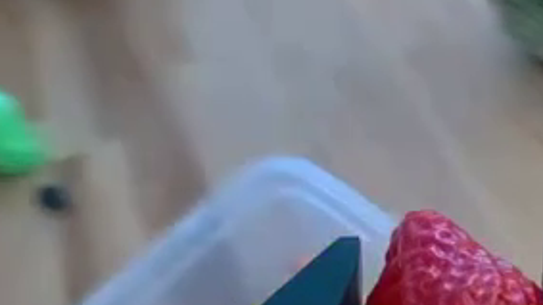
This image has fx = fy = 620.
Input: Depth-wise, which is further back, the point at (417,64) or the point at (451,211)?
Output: the point at (417,64)
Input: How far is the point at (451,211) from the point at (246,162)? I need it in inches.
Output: about 5.0 inches
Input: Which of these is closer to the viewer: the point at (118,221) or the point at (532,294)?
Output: the point at (532,294)
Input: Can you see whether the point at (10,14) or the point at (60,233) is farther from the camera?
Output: the point at (10,14)
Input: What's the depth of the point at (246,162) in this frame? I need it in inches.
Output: about 15.2 inches
